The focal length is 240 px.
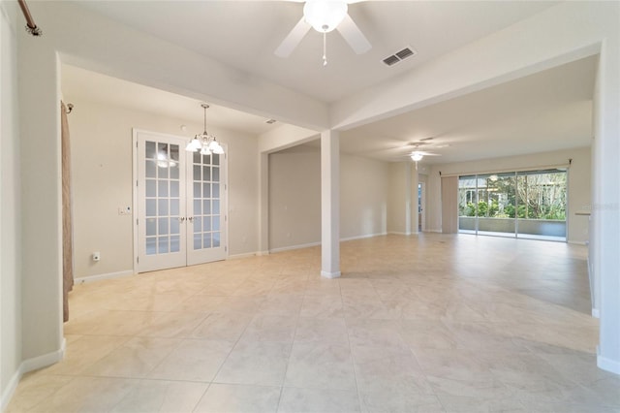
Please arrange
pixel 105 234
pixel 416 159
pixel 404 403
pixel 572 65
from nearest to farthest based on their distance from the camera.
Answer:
pixel 404 403
pixel 572 65
pixel 105 234
pixel 416 159

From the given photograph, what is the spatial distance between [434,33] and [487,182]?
29.7ft

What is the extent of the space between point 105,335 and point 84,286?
202cm

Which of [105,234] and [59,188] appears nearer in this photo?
[59,188]

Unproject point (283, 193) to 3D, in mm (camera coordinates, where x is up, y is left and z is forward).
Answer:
(357, 728, 6496)

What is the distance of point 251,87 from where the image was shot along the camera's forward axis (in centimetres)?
303

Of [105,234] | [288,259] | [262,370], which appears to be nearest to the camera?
[262,370]

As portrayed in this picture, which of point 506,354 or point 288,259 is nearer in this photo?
point 506,354

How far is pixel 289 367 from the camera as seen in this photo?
181cm

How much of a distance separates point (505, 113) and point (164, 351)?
601cm

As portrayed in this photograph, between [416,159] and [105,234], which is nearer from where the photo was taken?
[105,234]

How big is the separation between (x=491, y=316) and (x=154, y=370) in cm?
330

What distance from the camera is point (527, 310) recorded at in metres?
2.78

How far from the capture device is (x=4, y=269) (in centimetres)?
155

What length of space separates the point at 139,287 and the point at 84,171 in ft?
6.83

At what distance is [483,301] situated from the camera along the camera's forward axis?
3053 millimetres

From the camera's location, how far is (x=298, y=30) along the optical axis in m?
1.79

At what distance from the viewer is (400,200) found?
31.2ft

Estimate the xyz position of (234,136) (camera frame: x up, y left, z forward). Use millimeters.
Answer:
(1644, 1757, 5562)

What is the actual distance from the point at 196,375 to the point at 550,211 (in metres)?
11.1

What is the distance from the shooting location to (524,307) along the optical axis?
2857 mm

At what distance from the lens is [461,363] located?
1856mm

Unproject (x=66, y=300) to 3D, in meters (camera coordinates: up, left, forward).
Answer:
(-0.92, 2.40, 2.34)
